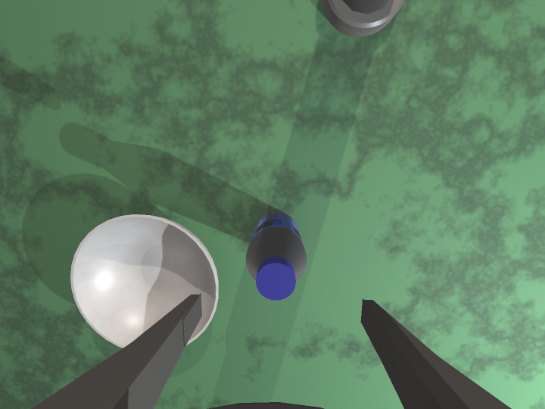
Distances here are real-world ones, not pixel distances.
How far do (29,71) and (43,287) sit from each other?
0.944 ft

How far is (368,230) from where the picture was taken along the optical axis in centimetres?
29.5

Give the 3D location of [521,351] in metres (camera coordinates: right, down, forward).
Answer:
(0.356, 0.209, 0.317)

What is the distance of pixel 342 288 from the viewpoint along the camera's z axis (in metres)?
0.309

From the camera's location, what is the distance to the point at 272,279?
0.166 m

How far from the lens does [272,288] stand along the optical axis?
167mm

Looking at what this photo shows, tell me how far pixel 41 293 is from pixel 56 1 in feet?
1.245

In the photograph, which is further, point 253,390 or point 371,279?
point 253,390

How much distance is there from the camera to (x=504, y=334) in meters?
0.314

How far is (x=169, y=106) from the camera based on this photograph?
276 mm

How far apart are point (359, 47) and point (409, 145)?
5.18 inches

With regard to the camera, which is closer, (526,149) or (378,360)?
(526,149)

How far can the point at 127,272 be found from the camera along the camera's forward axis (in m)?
0.303

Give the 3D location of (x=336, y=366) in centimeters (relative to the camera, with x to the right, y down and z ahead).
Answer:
(9.4, 24.0, 32.8)

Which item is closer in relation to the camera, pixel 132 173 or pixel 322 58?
pixel 322 58

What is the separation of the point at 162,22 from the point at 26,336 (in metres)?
0.480

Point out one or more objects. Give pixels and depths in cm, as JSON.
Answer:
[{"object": "bottle", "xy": [276, 255], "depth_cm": 18.0}, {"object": "bowl", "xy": [140, 276], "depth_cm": 30.8}]

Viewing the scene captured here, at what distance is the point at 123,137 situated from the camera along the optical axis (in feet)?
0.930
